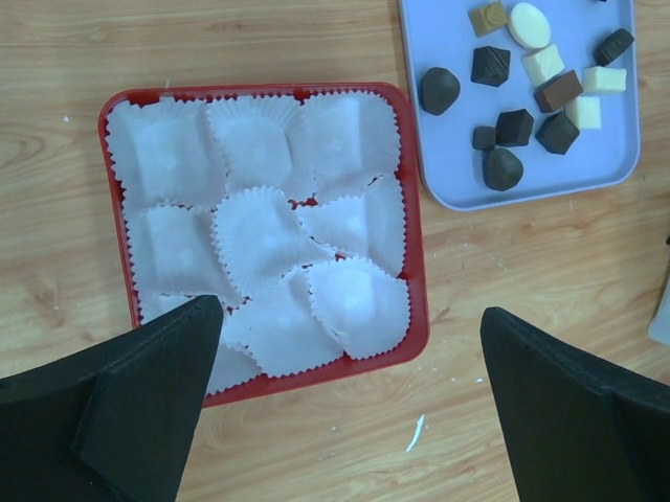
Operator: Which side of the image, left or right, is nearer to the tray located at (597, 164)?
Robot: right
Operator: To slide the dark square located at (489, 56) away from the centre of the photo, which side of it should you push on, right or left?
Robot: left
Operator: Were the dark square dragged directly away from the gripper, would it drift left or right in this view?
Robot: right
